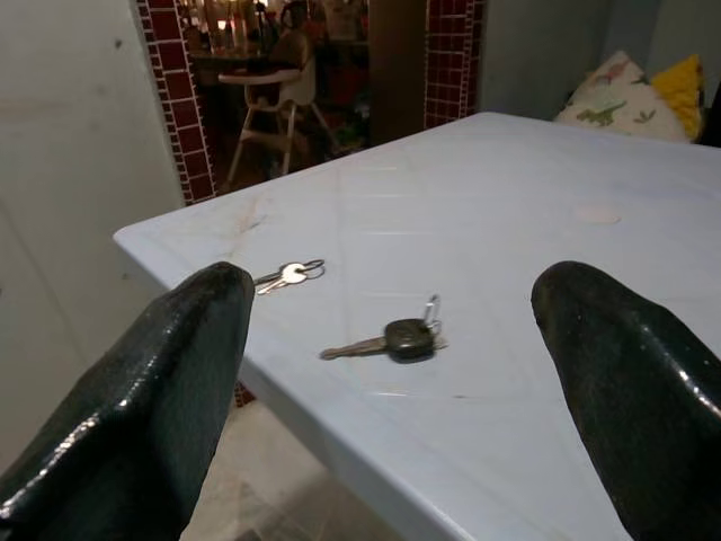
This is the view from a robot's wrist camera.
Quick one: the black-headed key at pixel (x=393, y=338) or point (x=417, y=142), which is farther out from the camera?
Point (x=417, y=142).
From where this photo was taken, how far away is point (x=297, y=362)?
About 30.3cm.
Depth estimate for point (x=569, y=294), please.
About 8.9cm.
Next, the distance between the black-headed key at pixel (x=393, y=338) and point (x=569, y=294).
About 22.2cm.
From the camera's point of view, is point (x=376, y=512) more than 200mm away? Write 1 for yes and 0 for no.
1
